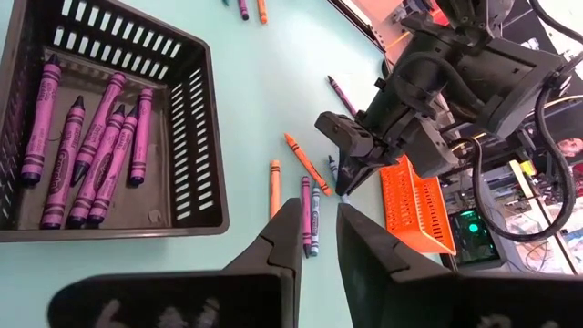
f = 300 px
The separation between the fingertips and the orange crayon near (298, 151) measures 248 millimeters.
The separation between the fingertips and the purple crayon near (31, 172) measures 166 millimeters.
The separation between the fingertips and the grey-blue crayon near (334, 171) measures 290 millimeters.
The separation between the fingertips and the orange slotted plastic bin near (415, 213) measures 344 millimeters.
